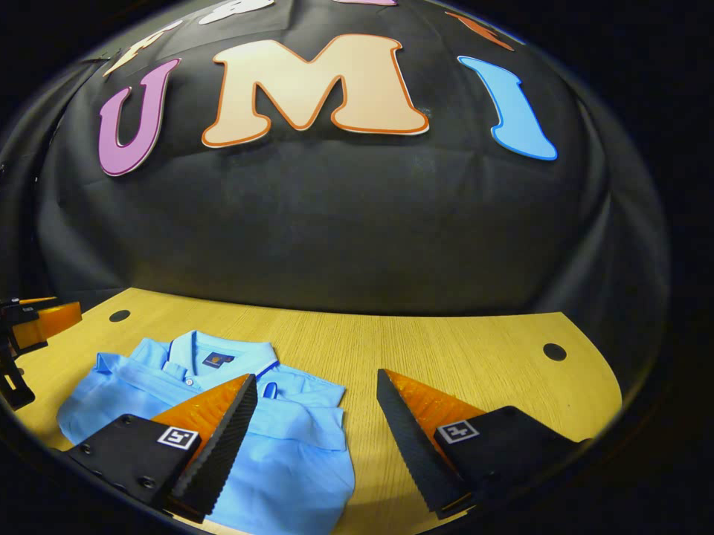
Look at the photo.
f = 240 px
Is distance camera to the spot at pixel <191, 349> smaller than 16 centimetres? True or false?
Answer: false
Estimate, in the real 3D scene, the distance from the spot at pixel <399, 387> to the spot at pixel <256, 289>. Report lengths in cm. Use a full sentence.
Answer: The 3D distance between the spot at pixel <399, 387> and the spot at pixel <256, 289> comes to 36.2 centimetres.
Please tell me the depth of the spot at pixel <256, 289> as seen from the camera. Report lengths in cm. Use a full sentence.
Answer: Along the camera's viewing axis, the spot at pixel <256, 289> is 41.0 centimetres out.
